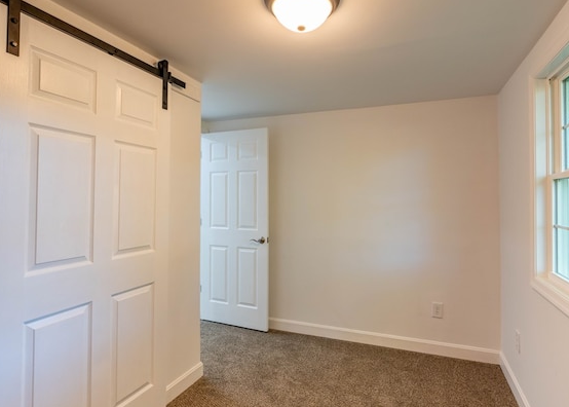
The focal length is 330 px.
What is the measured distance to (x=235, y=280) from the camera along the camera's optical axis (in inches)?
134

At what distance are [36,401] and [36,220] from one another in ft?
2.47

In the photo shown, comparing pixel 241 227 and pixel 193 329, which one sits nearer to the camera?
pixel 193 329

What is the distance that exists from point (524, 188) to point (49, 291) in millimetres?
2626

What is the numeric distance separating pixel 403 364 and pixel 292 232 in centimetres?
151

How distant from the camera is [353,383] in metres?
2.39

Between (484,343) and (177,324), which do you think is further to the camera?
(484,343)

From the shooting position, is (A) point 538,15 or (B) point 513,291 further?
(B) point 513,291

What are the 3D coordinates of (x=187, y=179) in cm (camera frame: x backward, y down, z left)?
(-235, -18, 70)

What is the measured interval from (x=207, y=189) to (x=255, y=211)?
1.99 ft

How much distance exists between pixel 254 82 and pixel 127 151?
1.09m

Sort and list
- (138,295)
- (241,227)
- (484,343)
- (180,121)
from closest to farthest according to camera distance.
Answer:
(138,295), (180,121), (484,343), (241,227)

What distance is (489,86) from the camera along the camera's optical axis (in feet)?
8.06

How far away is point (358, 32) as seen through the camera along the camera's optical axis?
65.7 inches

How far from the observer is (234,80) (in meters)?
2.40

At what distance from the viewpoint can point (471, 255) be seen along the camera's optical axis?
9.04ft

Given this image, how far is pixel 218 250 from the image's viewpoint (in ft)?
11.5

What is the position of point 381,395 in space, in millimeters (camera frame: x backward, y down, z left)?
(-2254, 1303, -664)

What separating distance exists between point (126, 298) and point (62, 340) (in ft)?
1.17

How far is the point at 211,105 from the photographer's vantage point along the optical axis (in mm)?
3042

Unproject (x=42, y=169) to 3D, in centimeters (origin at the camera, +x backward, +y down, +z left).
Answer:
(-140, -15, 103)

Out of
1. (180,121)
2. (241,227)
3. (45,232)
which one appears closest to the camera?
(45,232)

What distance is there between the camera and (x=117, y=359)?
1.77 metres
